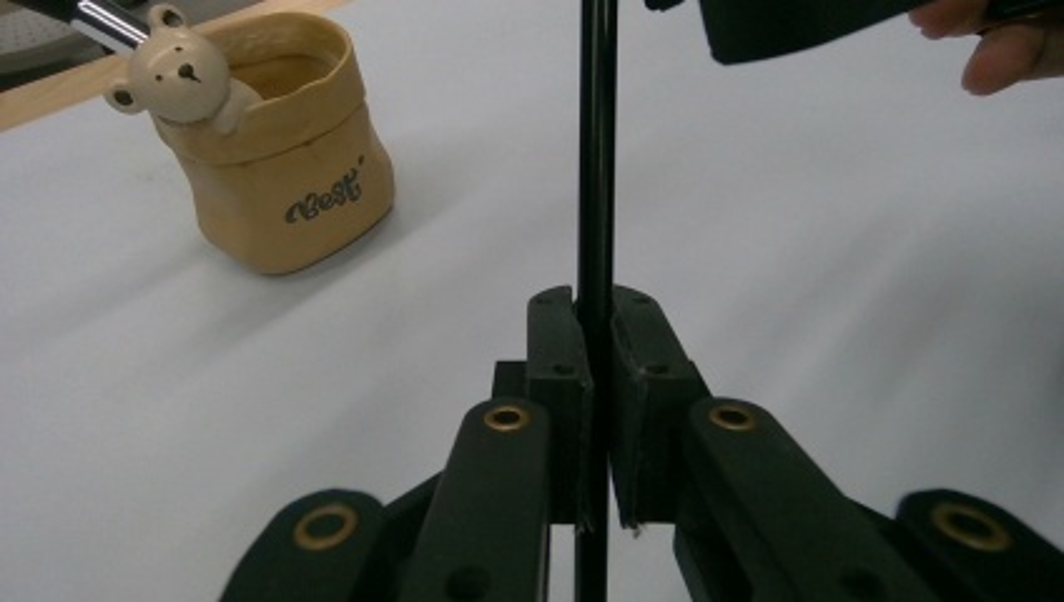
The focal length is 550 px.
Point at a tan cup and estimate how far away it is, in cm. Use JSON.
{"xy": [289, 179], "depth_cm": 20.4}
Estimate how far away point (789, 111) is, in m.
0.305
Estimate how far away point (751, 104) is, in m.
0.310
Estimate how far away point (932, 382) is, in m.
0.201
